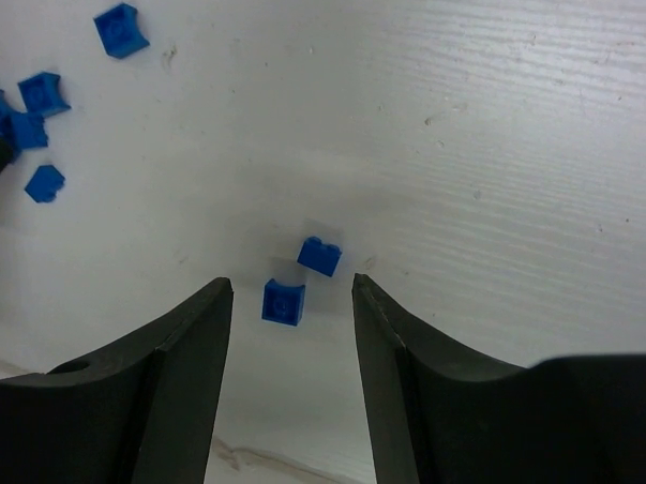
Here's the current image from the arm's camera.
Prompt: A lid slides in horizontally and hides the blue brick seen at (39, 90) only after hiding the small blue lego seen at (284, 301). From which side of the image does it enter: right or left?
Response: right

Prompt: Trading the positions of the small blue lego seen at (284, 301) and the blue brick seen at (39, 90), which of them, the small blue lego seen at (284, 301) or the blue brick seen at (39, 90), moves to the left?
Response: the small blue lego

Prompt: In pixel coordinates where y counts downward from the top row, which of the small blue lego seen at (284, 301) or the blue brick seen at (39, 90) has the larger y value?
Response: the small blue lego

